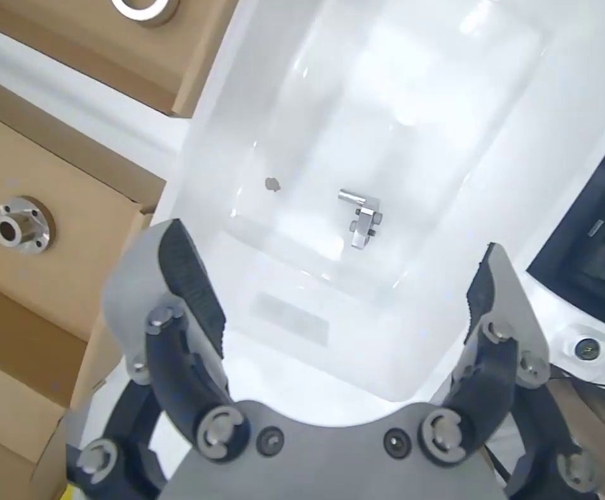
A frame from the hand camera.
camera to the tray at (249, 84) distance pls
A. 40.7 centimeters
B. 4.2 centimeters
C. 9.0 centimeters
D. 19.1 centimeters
D
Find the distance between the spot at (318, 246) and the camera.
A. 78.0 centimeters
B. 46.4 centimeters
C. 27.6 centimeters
C
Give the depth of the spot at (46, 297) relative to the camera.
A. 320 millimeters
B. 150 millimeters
A
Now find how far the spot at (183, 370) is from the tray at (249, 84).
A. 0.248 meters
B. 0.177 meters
B
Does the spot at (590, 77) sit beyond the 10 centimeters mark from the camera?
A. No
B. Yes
B
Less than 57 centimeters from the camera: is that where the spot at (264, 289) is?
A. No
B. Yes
B
